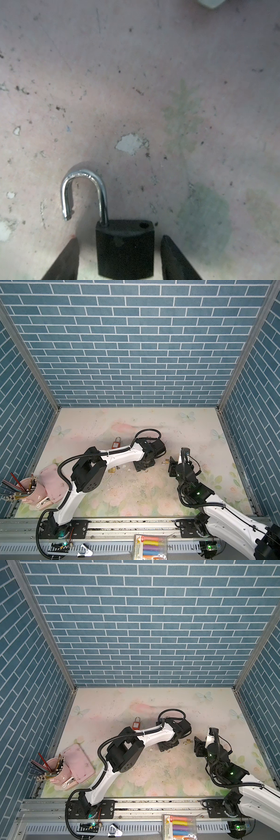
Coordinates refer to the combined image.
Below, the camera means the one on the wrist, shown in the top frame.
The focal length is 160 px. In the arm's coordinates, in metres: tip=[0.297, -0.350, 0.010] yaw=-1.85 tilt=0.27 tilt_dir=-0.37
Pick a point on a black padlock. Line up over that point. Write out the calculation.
Black padlock: pixel (124, 247)
Going straight down, the gripper lands at: (117, 244)
Gap right in the picture ≈ 0.003 m
Gap up in the picture ≈ 0.007 m
Picture right, in the arm's axes = (cos(yaw), sin(yaw)) = (cos(-1.85), sin(-1.85)) = (-0.276, -0.961)
Picture up, in the arm's axes = (-sin(yaw), cos(yaw)) = (0.961, -0.276)
Move = gap right × picture right + gap up × picture up = 0.003 × (-0.276, -0.961) + 0.007 × (0.961, -0.276) = (0.006, -0.005) m
Goal = tip + move = (0.297, -0.350) + (0.006, -0.005) = (0.303, -0.355) m
Distance to move = √(0.006² + (-0.005)²) = 0.008 m
Lined up before moving (within 0.02 m)? 0.008 < 0.02, so yes
